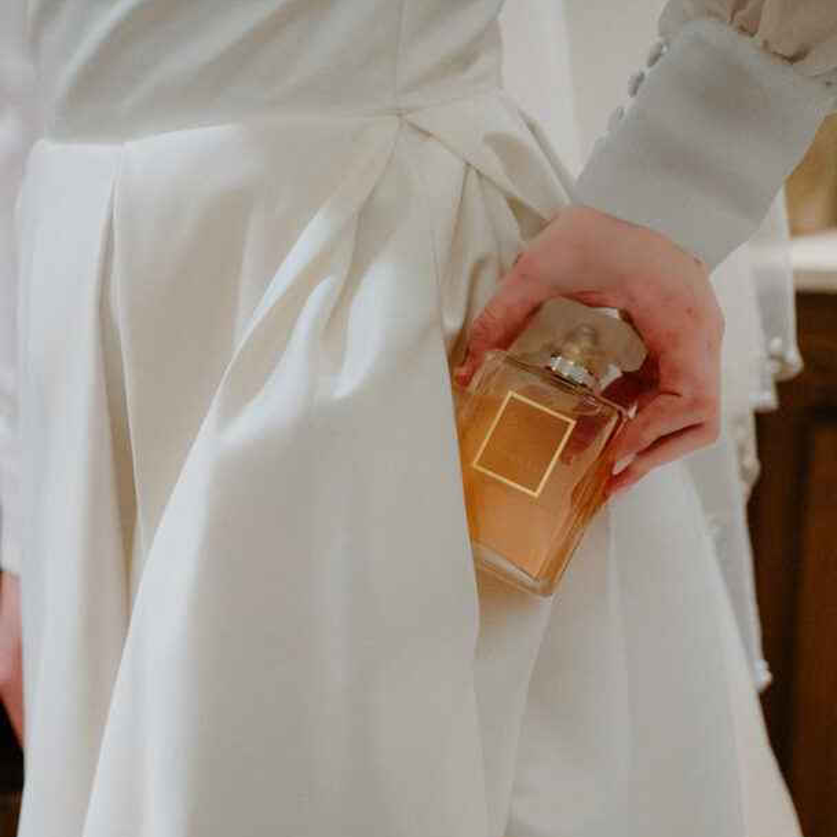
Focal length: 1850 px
[INFO] depth of the sleeve cuff: 68 centimetres.
[INFO] the perfume bottle located at (534,459) range from camera: 67 centimetres.
[INFO] camera range to pixel (354,538): 65 centimetres.
